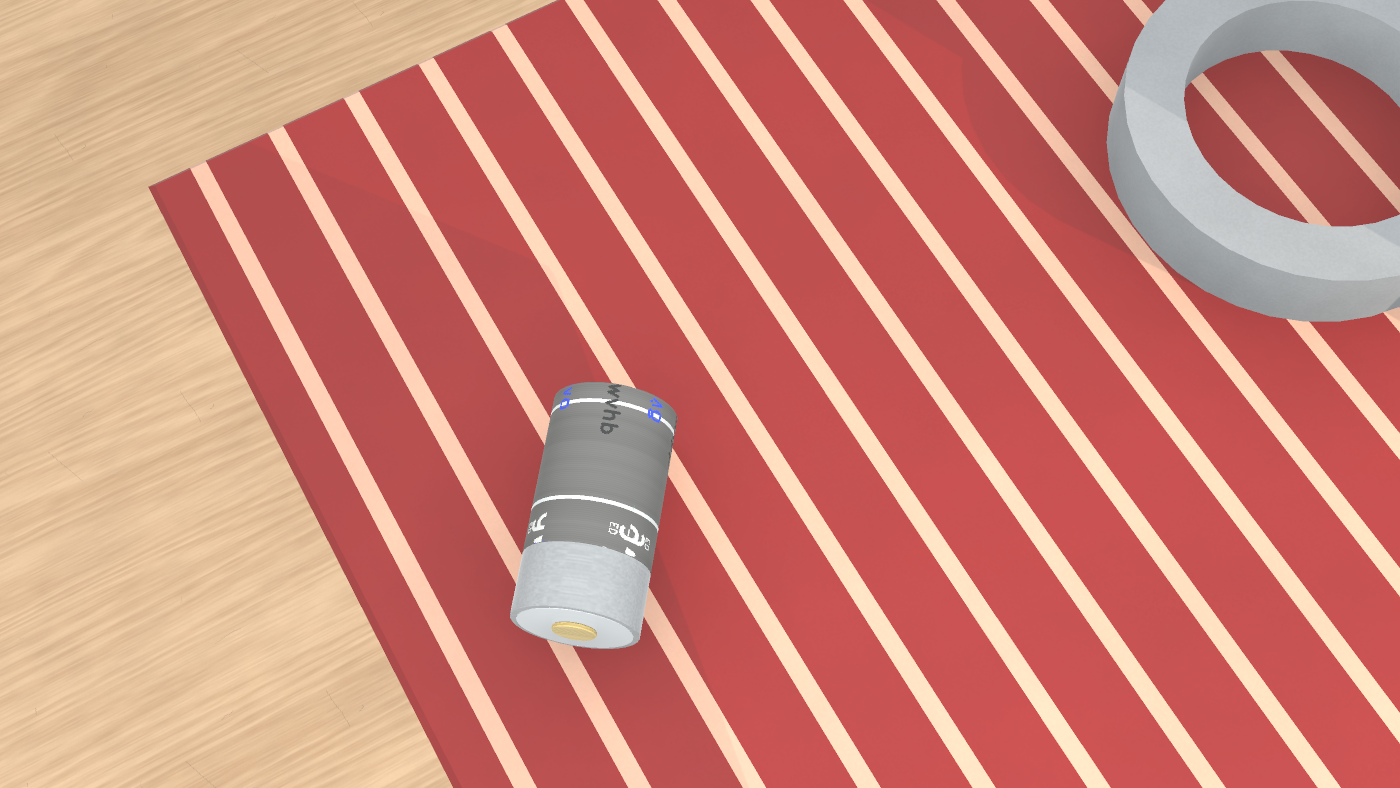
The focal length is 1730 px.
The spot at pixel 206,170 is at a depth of 50.9cm.
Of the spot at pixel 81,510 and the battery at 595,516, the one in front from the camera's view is the battery at 595,516.
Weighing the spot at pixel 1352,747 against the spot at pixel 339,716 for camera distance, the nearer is the spot at pixel 1352,747.
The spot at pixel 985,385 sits 47.8cm from the camera.
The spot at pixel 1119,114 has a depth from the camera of 49.5cm.
